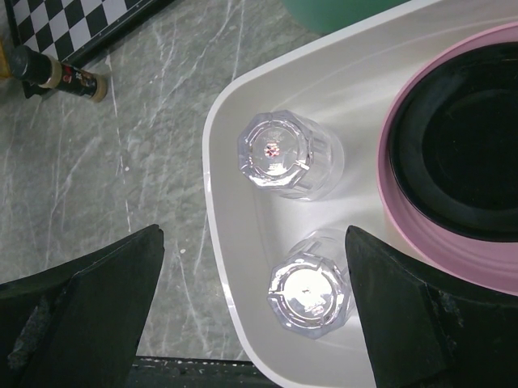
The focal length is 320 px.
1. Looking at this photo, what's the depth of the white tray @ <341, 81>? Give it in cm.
29.7 cm
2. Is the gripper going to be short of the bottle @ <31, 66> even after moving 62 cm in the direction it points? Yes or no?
no
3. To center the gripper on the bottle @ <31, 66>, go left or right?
left
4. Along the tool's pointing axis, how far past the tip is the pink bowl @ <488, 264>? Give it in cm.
3.4 cm
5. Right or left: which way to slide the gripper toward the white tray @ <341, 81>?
right
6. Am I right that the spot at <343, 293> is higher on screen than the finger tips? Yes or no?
no
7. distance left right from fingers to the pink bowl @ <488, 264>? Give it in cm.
right by 17.8 cm
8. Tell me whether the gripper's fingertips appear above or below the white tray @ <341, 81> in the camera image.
below
